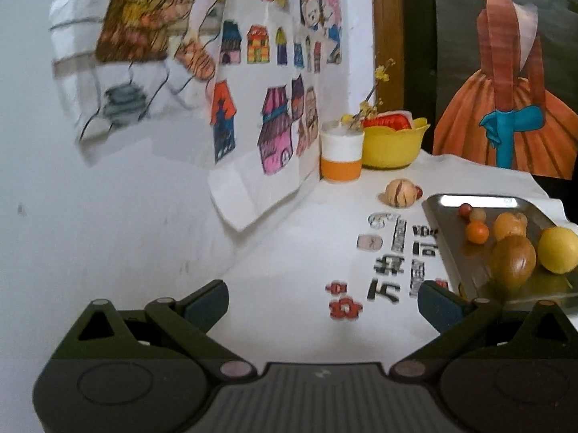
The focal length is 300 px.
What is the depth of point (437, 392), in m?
0.05
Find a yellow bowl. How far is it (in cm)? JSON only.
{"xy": [388, 149], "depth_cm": 58.8}
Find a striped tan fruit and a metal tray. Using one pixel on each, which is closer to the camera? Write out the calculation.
Striped tan fruit: at (401, 190), depth ~ 44.7 cm
Metal tray: at (464, 259), depth ~ 32.9 cm
Compare the depths: 32.9 < 44.7
Answer: metal tray
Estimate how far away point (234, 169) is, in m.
0.31
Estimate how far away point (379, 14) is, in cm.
64.0
